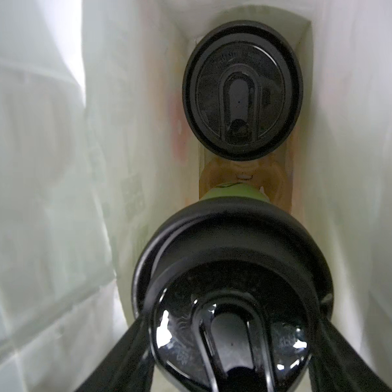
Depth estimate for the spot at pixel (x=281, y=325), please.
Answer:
7.5 centimeters
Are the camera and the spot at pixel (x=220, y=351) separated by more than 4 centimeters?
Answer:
Yes
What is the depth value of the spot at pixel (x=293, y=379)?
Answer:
7.8 centimeters
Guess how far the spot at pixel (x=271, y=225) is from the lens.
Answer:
8.1 centimeters
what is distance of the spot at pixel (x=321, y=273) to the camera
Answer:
8.2 centimeters
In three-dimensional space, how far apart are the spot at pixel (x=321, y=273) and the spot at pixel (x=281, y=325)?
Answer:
2.5 centimeters
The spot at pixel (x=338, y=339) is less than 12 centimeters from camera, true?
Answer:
Yes
